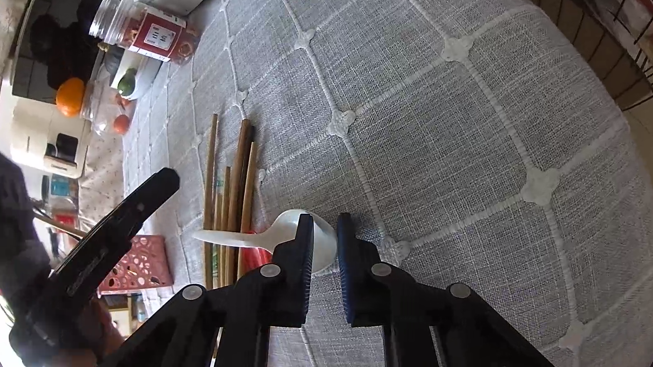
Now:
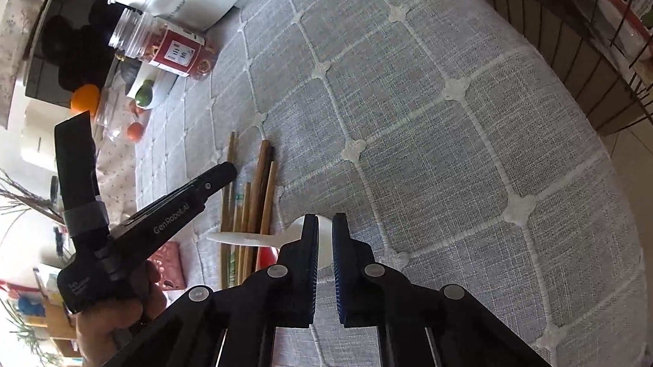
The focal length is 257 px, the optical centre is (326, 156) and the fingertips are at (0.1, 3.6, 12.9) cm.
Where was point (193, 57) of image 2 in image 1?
[174, 40]
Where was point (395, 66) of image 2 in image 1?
[387, 29]
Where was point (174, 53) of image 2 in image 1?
[154, 36]
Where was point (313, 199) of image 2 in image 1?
[297, 182]
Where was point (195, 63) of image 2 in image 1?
[175, 46]
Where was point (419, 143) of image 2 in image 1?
[417, 111]
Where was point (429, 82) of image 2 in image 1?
[426, 43]
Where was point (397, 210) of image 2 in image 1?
[395, 191]
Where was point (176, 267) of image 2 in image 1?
[162, 262]
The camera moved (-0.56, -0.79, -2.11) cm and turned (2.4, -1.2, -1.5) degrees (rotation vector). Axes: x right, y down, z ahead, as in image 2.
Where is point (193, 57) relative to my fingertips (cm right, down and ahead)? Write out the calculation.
Match in image 1: (174, 40)
Lens distortion: too large to triangulate
Depth ≈ 27.0 cm
Right of the camera ≈ -16.5 cm
Down from the camera ≈ -12.2 cm
From the fingertips = (right, down, depth) − fingertips = (-16.5, -12.2, 27.0) − (0.1, 3.6, 12.9) = (-16.6, -15.8, 14.1) cm
If I closed now, would that point be between the fingertips? no
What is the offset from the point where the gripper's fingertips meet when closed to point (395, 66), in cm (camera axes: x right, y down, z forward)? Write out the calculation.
Match in image 1: (387, 29)
Lens distortion: too large to triangulate
Depth ≈ 14.7 cm
Right of the camera ≈ 4.3 cm
Down from the camera ≈ -5.5 cm
From the fingertips = (right, down, depth) − fingertips = (4.3, -5.5, 14.7) − (0.1, 3.6, 12.9) = (4.2, -9.1, 1.8) cm
If I closed now, would that point be between the fingertips? no
